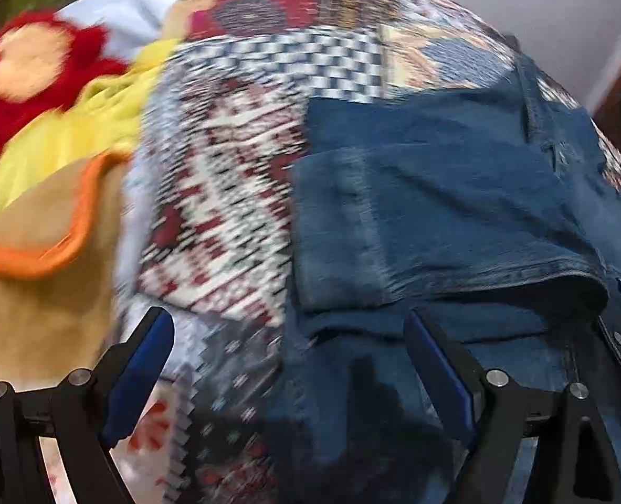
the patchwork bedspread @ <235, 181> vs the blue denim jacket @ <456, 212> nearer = the blue denim jacket
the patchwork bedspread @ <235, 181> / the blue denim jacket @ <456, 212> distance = 165mm
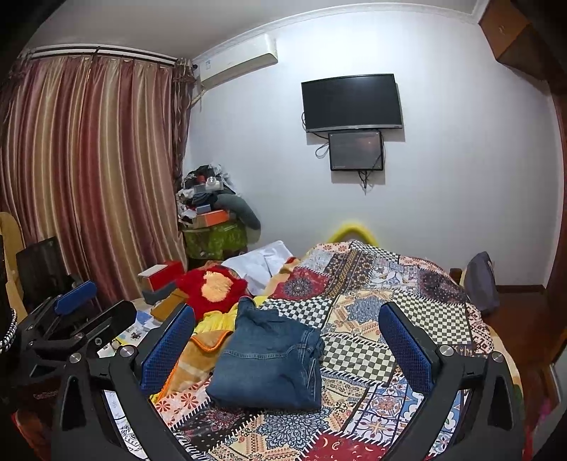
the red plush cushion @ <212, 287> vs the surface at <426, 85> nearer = the red plush cushion @ <212, 287>
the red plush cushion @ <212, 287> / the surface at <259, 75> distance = 1884mm
